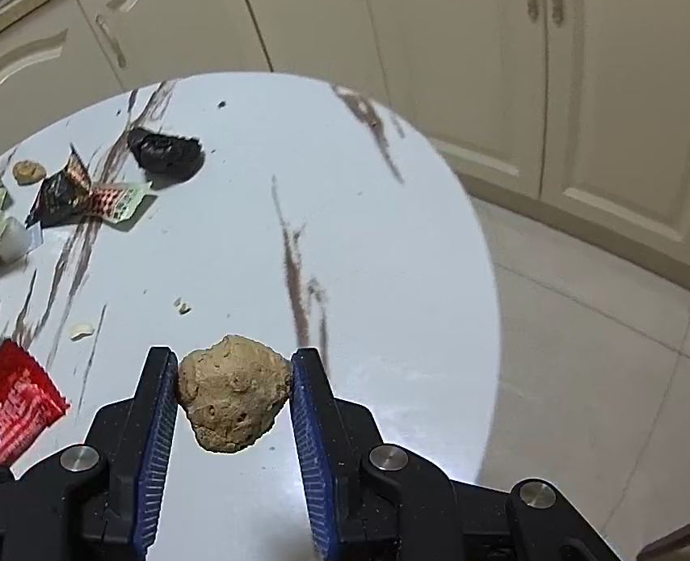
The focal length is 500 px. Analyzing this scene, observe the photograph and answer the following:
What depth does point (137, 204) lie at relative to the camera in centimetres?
32.3

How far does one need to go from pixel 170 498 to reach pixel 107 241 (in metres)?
0.195

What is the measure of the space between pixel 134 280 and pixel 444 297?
0.184m

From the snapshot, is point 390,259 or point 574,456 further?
point 574,456

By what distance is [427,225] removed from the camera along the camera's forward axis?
272mm

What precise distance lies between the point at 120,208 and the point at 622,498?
0.951 m

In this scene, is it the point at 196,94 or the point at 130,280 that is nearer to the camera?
the point at 130,280

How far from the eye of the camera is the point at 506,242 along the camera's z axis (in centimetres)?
117.4

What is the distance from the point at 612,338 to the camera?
38.28 inches

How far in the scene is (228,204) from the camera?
1.034 feet

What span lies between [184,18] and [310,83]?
0.896 metres

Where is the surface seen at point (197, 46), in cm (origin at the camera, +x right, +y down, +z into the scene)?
(-35.6, -59.6, 113.0)

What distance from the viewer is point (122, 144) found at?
0.400 metres

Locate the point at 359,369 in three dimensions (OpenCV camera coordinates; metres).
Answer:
(0.007, 0.040, 0.226)

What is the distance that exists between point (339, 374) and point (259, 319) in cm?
5.5

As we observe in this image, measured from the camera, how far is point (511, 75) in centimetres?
91.8

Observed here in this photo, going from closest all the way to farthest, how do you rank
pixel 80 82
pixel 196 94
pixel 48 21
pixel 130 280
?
pixel 130 280 → pixel 196 94 → pixel 48 21 → pixel 80 82

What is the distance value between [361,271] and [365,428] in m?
0.167

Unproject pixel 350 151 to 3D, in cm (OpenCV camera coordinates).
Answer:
(0.5, -8.5, 32.6)

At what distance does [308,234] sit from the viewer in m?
0.284

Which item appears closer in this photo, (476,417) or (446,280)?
(476,417)

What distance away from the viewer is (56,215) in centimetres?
34.5

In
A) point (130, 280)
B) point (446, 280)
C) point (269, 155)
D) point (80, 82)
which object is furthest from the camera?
point (80, 82)
